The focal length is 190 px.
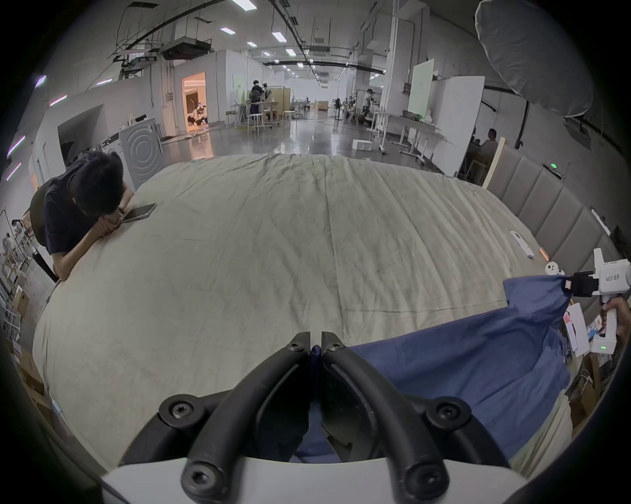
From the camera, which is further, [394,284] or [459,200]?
[459,200]

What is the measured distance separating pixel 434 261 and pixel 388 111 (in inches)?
224.02

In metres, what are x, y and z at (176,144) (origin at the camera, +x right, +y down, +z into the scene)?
(-3.891, -3.053, 3.712)

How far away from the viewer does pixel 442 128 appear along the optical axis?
228.6 centimetres

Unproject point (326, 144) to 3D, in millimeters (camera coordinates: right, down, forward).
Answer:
(189, -1960, 3035)

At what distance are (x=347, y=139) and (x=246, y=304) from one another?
4116mm

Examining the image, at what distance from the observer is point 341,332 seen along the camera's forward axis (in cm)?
23.8

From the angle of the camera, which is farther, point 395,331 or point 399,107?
point 399,107

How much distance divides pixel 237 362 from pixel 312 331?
10.8cm

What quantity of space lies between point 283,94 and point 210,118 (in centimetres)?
267.8

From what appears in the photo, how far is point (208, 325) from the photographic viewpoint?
22.7cm

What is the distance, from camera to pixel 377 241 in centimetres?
37.9

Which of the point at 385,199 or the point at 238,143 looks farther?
the point at 238,143

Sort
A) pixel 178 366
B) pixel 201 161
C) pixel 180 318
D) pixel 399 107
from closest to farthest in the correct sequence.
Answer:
pixel 178 366, pixel 180 318, pixel 201 161, pixel 399 107

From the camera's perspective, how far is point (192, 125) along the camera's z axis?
15.916 ft

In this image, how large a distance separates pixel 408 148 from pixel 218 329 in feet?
15.691

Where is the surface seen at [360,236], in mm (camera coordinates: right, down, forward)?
(94, -34, 386)

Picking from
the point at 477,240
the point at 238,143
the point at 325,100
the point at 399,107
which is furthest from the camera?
the point at 325,100

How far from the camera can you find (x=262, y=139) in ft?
10.773

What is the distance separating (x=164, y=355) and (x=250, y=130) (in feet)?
17.373

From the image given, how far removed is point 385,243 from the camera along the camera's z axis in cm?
37.7

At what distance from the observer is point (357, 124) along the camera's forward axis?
16.847 feet

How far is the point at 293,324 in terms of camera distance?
0.244 m
